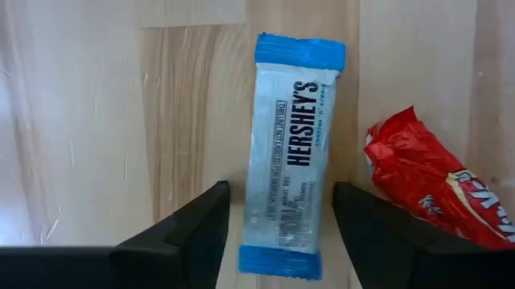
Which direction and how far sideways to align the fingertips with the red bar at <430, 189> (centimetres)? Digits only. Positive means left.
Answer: -4.8
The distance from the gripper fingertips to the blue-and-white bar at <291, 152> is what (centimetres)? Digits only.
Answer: 2.5
